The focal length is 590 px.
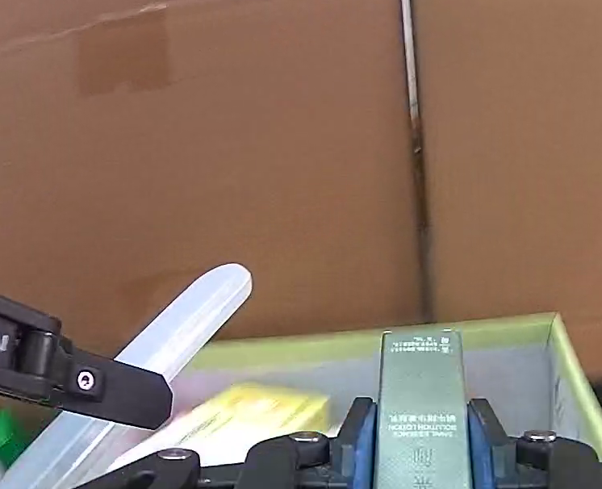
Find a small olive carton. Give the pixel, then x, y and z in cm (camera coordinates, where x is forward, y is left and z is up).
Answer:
(423, 431), at (11.6, -2.4, -3.8)

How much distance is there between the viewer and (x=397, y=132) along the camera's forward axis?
0.348m

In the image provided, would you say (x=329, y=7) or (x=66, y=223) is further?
(x=66, y=223)

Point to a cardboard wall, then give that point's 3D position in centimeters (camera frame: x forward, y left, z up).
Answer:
(506,84), at (32.6, -11.6, 9.4)

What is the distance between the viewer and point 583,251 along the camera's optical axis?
0.345 metres

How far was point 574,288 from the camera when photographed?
13.86 inches

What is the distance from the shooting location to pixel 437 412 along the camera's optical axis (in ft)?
0.396

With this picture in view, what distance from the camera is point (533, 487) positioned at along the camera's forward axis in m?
0.085

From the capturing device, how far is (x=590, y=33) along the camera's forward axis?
1.019 ft

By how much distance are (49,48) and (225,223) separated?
0.538 feet

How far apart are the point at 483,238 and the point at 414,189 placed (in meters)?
0.052

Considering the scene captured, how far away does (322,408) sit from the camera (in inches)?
13.41

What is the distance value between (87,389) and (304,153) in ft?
0.736

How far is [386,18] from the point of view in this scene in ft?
1.082

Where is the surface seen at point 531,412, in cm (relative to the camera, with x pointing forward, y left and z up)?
(35.0, -14.4, -10.7)

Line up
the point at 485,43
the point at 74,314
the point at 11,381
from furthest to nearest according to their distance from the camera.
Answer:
the point at 74,314, the point at 485,43, the point at 11,381

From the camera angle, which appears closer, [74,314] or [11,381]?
[11,381]

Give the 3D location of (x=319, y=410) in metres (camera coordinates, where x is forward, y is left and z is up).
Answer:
(0.338, -0.009, -0.095)

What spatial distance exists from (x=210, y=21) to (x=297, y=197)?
119 mm
